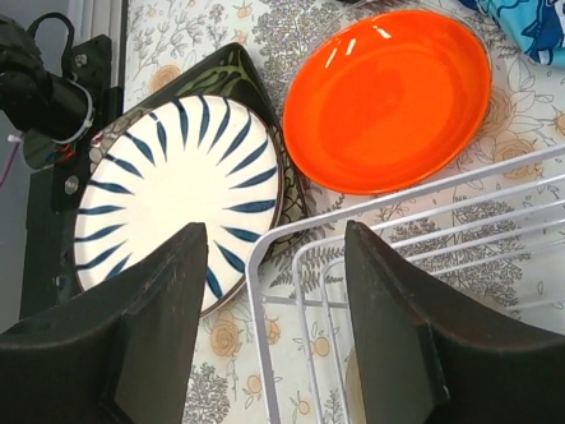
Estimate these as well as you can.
would 30 cm of forward travel leave the gripper short of the black-striped white plate at (195,162)
nope
In which lateral direction, left or right, does the orange plate at (388,100) sit relative to the gripper?
right
What's the camera's distance to the orange plate at (388,100)?
about 36.8 cm
Tell me which way, left or right, the TCP should go for the black-striped white plate at (195,162).
left
